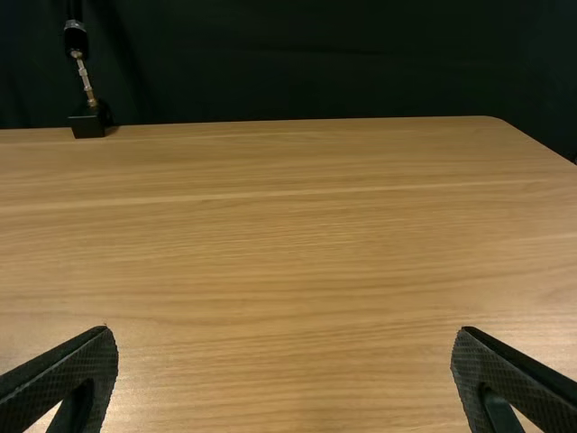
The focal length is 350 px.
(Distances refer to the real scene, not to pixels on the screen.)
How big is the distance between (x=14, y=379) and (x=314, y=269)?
26.6 cm

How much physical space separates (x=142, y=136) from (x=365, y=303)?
1.434 feet

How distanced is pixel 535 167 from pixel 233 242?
16.89 inches

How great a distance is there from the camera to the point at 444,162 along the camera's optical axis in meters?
0.48

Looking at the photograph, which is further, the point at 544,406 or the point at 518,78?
the point at 518,78

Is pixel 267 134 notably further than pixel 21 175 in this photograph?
Yes

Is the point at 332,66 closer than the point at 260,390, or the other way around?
the point at 260,390

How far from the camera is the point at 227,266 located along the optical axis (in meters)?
0.32

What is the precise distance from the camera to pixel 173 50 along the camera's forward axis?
23.75 inches

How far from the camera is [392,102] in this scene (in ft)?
2.19

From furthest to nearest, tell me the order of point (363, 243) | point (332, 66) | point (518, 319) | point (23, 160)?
point (332, 66) → point (23, 160) → point (363, 243) → point (518, 319)

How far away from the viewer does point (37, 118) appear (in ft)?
2.12

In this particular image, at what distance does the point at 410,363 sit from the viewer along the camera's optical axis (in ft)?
0.80

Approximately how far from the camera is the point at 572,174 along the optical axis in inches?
18.18

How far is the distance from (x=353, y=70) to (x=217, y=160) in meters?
0.32

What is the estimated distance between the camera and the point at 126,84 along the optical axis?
2.067 ft

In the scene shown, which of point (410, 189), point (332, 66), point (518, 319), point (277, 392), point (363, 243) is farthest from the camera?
point (332, 66)

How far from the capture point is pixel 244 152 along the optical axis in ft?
1.66

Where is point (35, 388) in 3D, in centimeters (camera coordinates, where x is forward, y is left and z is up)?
(6.6, 4.7, -3.2)

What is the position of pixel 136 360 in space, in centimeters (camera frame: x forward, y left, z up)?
(24.4, 10.3, -10.0)

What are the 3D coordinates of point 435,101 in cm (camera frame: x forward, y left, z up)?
(66.9, -29.5, 22.4)

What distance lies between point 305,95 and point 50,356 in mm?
643

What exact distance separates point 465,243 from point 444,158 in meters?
0.19
